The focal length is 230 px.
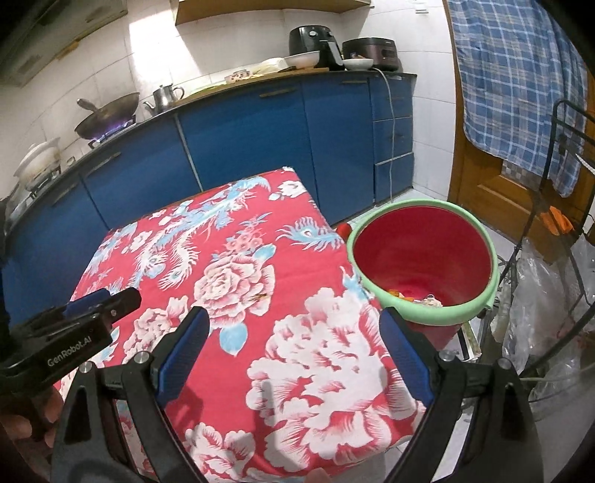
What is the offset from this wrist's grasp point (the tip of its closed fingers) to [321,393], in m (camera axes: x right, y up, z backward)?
(0.019, -0.082, -0.026)

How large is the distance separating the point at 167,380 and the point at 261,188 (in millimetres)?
433

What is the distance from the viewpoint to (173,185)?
67.5cm

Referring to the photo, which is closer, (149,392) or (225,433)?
(149,392)

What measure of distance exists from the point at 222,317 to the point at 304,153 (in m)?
0.796

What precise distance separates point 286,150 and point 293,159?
0.052 meters

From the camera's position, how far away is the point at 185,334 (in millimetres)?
84

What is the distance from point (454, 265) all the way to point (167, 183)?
0.835 m

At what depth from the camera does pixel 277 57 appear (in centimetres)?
99.1

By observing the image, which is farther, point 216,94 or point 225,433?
point 216,94

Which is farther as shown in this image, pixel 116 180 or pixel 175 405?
pixel 116 180

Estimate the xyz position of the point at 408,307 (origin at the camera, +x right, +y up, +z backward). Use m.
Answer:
(0.122, -0.067, -0.221)

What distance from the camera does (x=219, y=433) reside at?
136 millimetres

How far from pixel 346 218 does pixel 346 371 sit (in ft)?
3.588

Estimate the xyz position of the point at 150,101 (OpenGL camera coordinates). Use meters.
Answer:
(-0.735, 0.732, -0.806)

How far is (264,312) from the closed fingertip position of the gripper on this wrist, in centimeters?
10.9

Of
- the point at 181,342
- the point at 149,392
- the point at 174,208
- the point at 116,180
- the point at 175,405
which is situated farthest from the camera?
the point at 116,180

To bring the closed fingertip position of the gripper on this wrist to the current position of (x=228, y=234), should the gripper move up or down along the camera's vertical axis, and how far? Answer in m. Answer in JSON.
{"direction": "up", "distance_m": 0.055}

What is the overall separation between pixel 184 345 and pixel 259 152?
2.637 ft

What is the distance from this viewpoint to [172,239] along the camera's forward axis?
1.253 feet

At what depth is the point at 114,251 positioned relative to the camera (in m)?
0.410

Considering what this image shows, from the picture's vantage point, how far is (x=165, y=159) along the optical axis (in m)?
0.617

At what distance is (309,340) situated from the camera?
195 mm

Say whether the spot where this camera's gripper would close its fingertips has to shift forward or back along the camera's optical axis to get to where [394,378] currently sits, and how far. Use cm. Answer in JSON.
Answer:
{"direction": "forward", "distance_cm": 2.1}

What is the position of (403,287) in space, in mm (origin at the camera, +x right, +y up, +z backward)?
(254, -97, -494)

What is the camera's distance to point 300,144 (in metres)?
0.846

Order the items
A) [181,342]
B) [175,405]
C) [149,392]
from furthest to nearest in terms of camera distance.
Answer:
[175,405]
[181,342]
[149,392]
